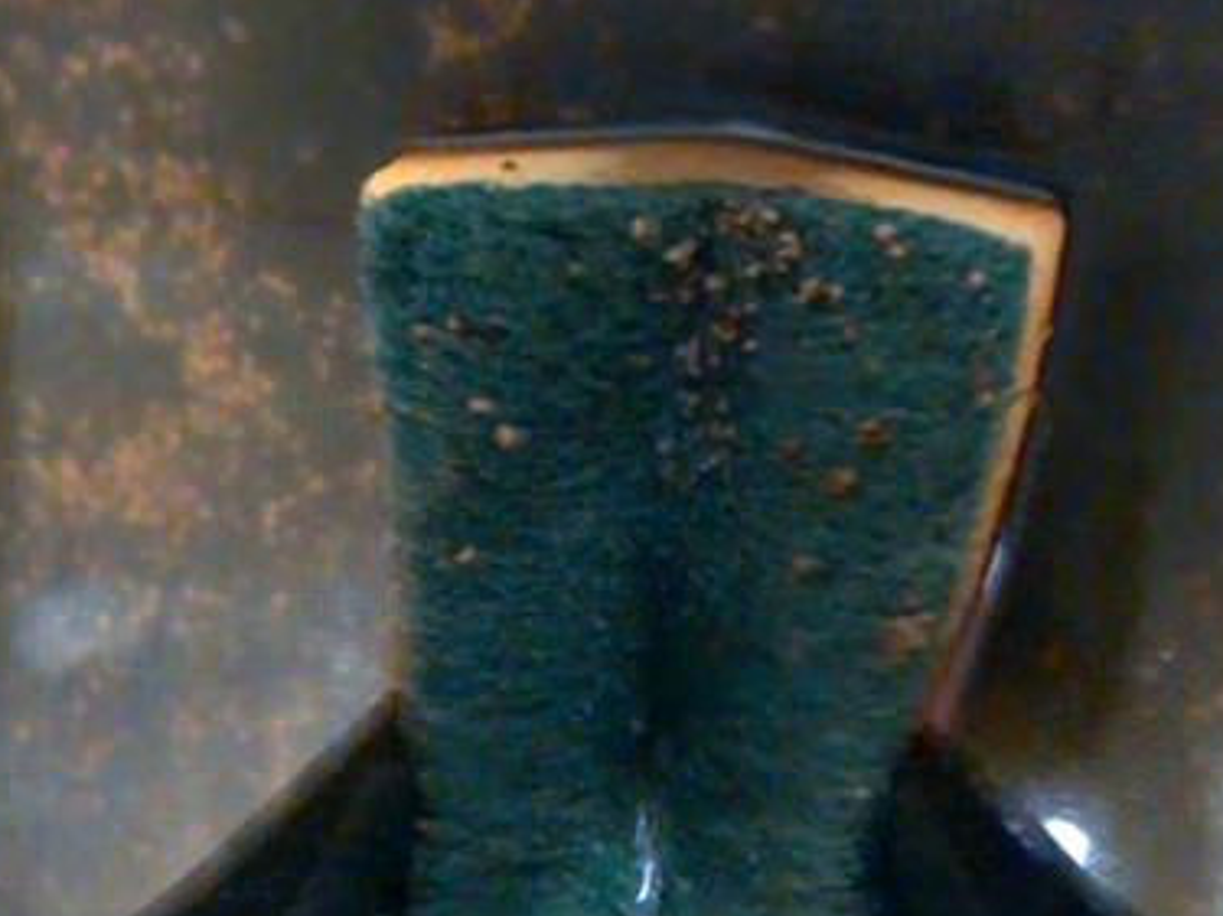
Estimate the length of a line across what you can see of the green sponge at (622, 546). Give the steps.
Actual span ≈ 4.1 cm
Edge pixels: (402, 546), (986, 546)
Apparent span = 986 − 402 = 584 px
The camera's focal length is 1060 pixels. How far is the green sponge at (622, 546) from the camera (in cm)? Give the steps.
Depth = focal length × actual span / apparent span = 1060 × 4.1 / 584 = 7.4 cm
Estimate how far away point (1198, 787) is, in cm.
10.0
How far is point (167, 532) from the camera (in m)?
0.114
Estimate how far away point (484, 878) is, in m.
0.080
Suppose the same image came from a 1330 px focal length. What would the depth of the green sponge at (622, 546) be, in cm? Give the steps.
Depth = focal length × actual span / apparent span = 1330 × 4.1 / 584 = 9.3 cm
